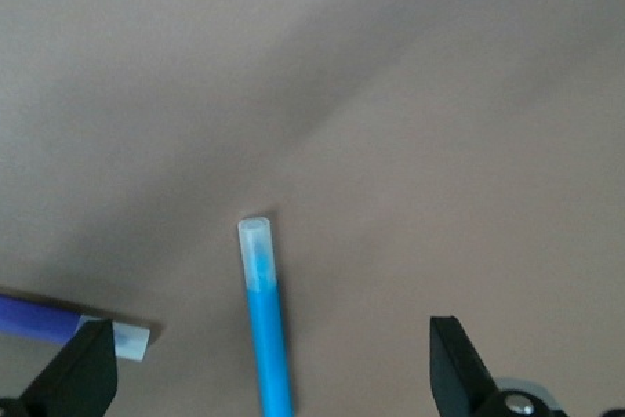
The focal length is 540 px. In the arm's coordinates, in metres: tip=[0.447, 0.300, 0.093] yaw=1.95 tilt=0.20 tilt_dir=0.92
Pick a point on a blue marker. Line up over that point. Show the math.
Blue marker: at (265, 330)
Where the gripper would land: (262, 203)
Error right in the picture ≈ -0.002 m
Error up in the picture ≈ -0.062 m
Picture right, in the arm's axes = (cos(yaw), sin(yaw)) = (cos(1.95), sin(1.95)) = (-0.370, 0.929)
Picture up, in the arm's axes = (-sin(yaw), cos(yaw)) = (-0.929, -0.370)
Move = error right × picture right + error up × picture up = -0.002 × (-0.370, 0.929) + (-0.062) × (-0.929, -0.370) = (0.058, 0.021) m
New position = tip + move = (0.447, 0.300) + (0.058, 0.021) = (0.505, 0.321) m
Length of the move = √(0.058² + 0.021²) = 0.062 m
Already lined up (within 0.02 m)? 0.062 ≥ 0.02, so no
